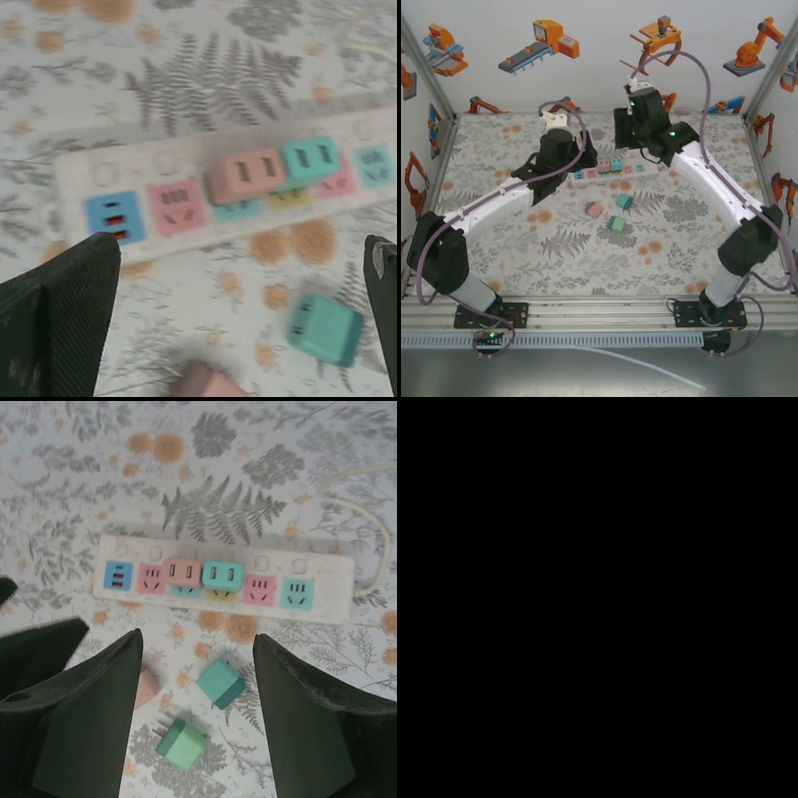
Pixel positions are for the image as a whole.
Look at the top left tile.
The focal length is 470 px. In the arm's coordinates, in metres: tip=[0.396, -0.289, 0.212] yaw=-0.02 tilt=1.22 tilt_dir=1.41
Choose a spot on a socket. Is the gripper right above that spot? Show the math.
Socket: at (131, 169)
Spot straight below the gripper: (140, 295)
Offset right in the image: about -0.017 m
Offset up in the image: about 0.079 m
Image right, in the arm's axes = (cos(yaw), sin(yaw)) = (cos(-0.02), sin(-0.02)) = (1.000, -0.020)
Image up, in the arm's axes = (-sin(yaw), cos(yaw)) = (0.020, 1.000)
Move = offset right * image right + offset up * image up = -0.017 * (1.000, -0.020) + 0.079 * (0.020, 1.000) = (-0.015, 0.079) m
Goal = tip + move = (0.396, -0.289) + (-0.015, 0.079) = (0.381, -0.210) m
Length of the move = sqrt((-0.015)^2 + 0.079^2) = 0.080 m
Lined up (within 0.02 m)? 0.080 >= 0.02, so no
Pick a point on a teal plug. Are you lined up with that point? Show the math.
Teal plug: at (312, 158)
Spot straight below the gripper: (140, 295)
Offset right in the image: about 0.093 m
Offset up in the image: about 0.085 m
Image right, in the arm's axes = (cos(yaw), sin(yaw)) = (cos(-0.02), sin(-0.02)) = (1.000, -0.020)
Image up, in the arm's axes = (-sin(yaw), cos(yaw)) = (0.020, 1.000)
Move = offset right * image right + offset up * image up = 0.093 * (1.000, -0.020) + 0.085 * (0.020, 1.000) = (0.095, 0.083) m
Goal = tip + move = (0.396, -0.289) + (0.095, 0.083) = (0.491, -0.206) m
Length of the move = sqrt(0.095^2 + 0.083^2) = 0.126 m
Lined up (within 0.02 m)? 0.126 >= 0.02, so no
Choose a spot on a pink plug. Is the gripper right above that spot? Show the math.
Pink plug: at (246, 175)
Spot straight below the gripper: (140, 295)
Offset right in the image: about 0.048 m
Offset up in the image: about 0.068 m
Image right, in the arm's axes = (cos(yaw), sin(yaw)) = (cos(-0.02), sin(-0.02)) = (1.000, -0.020)
Image up, in the arm's axes = (-sin(yaw), cos(yaw)) = (0.020, 1.000)
Move = offset right * image right + offset up * image up = 0.048 * (1.000, -0.020) + 0.068 * (0.020, 1.000) = (0.049, 0.067) m
Goal = tip + move = (0.396, -0.289) + (0.049, 0.067) = (0.445, -0.222) m
Length of the move = sqrt(0.049^2 + 0.067^2) = 0.083 m
Lined up (within 0.02 m)? 0.083 >= 0.02, so no
